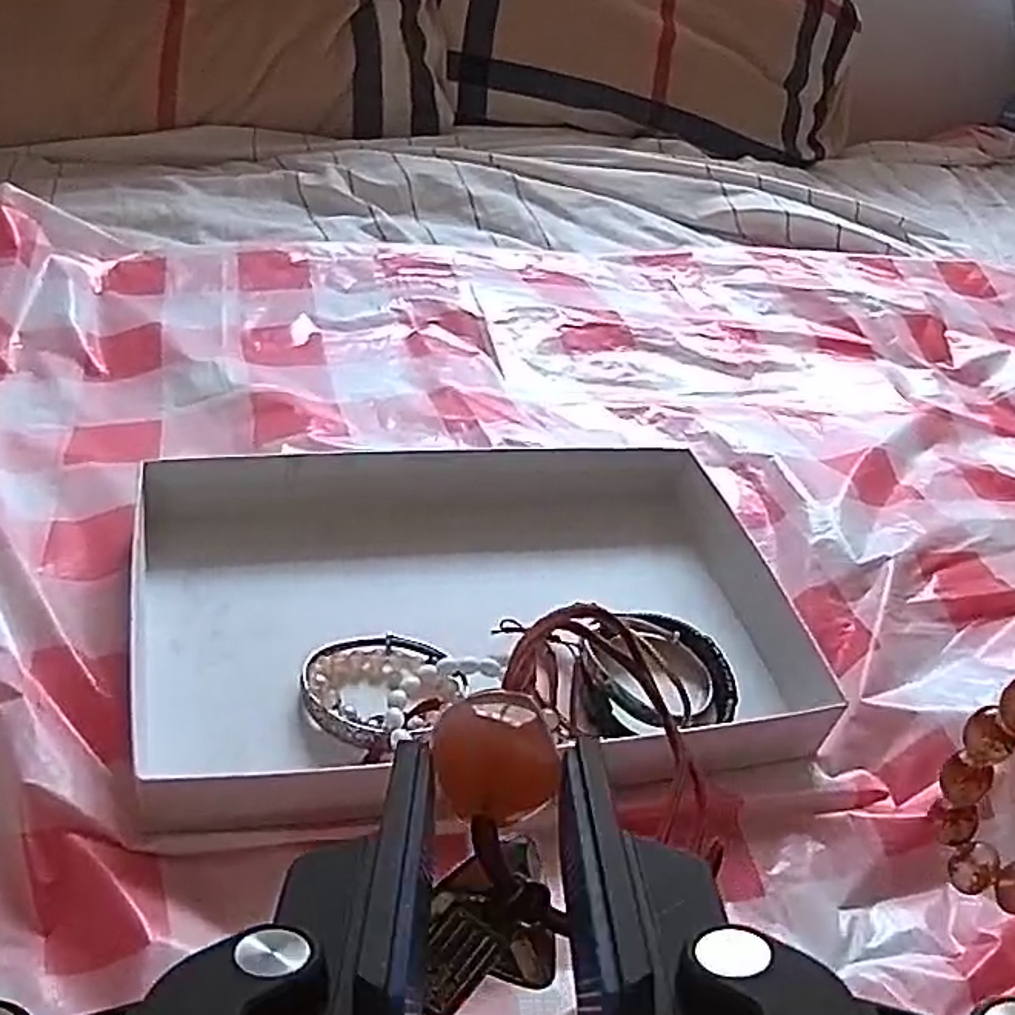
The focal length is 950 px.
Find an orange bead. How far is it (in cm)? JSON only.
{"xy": [494, 755], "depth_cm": 11.9}
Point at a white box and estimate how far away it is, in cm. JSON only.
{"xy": [263, 562], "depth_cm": 43.7}
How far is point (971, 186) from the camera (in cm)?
110.9
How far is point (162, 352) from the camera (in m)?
0.604
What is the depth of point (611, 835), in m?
0.100
